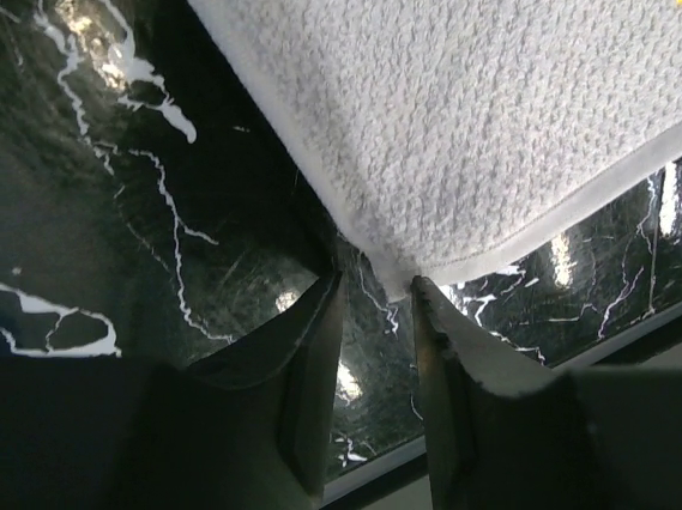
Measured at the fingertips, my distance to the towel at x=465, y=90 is 7 cm.
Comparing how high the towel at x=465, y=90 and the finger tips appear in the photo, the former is higher.
